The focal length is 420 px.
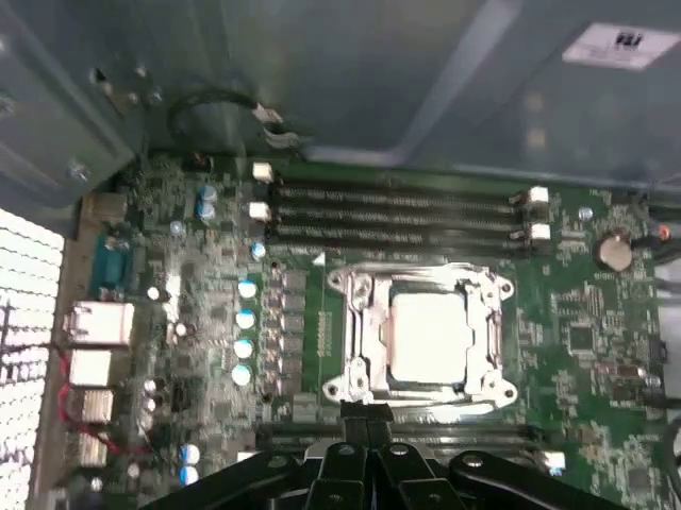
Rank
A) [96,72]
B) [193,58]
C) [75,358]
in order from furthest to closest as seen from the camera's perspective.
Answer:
[75,358] > [193,58] > [96,72]

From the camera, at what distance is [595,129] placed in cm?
18.9

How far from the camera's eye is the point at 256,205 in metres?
0.205

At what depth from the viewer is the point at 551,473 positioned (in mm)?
208

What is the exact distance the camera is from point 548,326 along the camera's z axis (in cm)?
23.5

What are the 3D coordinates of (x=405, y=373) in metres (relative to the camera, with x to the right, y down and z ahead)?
(0.033, 0.057, 0.213)

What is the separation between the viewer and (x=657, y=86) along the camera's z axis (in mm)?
155

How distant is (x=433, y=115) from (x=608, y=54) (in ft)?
0.219

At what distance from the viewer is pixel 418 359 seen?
21.4cm

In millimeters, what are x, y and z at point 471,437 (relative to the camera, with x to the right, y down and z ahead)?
(68, 92, 217)

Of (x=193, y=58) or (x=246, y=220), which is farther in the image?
(x=246, y=220)

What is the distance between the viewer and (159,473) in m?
0.197

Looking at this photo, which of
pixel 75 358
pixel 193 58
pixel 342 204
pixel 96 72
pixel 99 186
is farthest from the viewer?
pixel 342 204

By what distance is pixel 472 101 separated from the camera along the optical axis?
171 millimetres

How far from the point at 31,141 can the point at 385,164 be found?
0.162 m

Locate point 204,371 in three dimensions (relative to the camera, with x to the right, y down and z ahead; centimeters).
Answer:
(-6.7, 5.5, 20.7)

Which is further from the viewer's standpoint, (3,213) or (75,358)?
(75,358)

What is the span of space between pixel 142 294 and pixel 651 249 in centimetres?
29.2

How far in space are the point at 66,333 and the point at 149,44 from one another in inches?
4.69

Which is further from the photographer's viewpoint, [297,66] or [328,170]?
[328,170]

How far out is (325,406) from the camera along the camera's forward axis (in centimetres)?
21.2

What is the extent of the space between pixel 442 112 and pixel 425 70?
0.028 metres

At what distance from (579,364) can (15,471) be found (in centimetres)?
26.5
